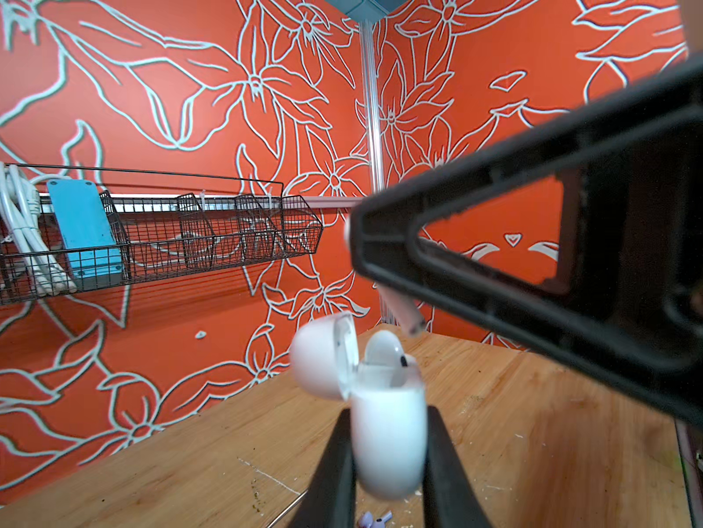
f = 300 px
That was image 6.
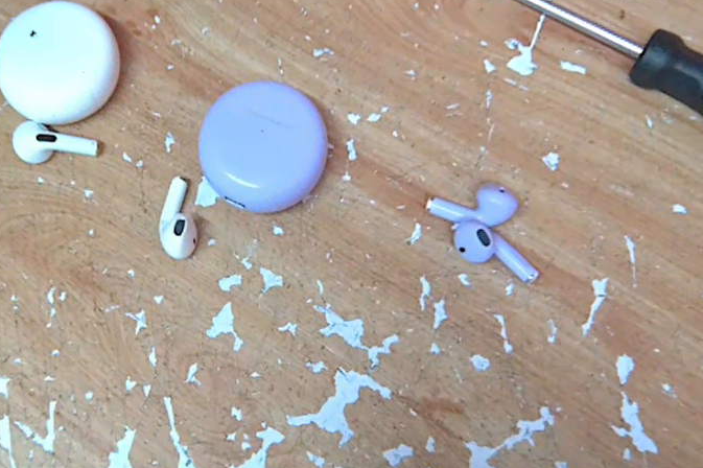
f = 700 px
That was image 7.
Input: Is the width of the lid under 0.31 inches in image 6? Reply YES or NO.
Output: NO
